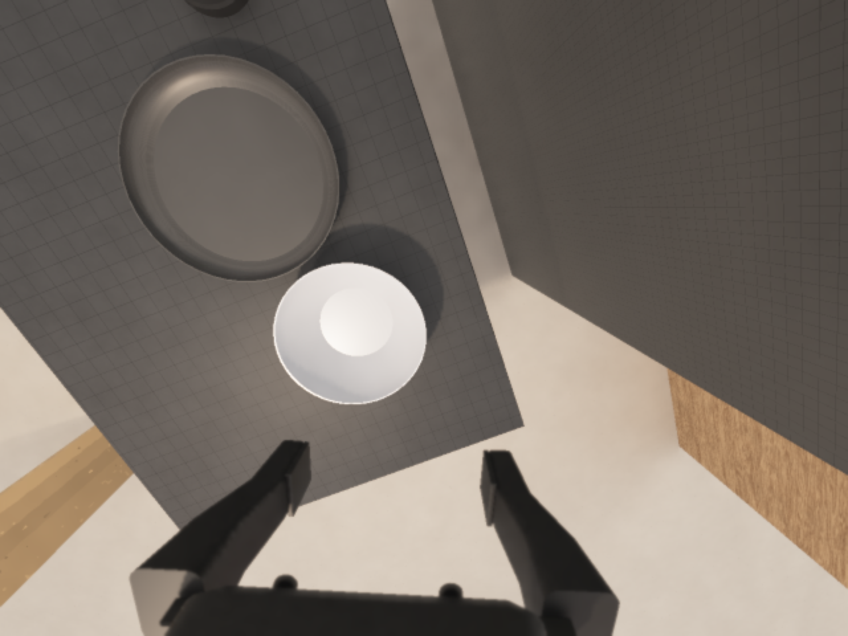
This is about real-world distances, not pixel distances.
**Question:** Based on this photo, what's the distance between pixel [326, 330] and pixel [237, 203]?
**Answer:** 19.9 cm

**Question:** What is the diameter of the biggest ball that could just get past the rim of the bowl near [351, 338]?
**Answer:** 18.9 cm

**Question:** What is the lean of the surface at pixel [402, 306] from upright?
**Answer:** 38 deg

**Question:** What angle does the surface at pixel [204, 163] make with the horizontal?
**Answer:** 0 deg

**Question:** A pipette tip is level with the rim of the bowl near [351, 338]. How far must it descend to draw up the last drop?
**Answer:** 6.2 cm

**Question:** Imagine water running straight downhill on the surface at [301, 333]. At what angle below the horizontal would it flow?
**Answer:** 52 deg

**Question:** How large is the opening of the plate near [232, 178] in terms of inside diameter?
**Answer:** 24.6 cm

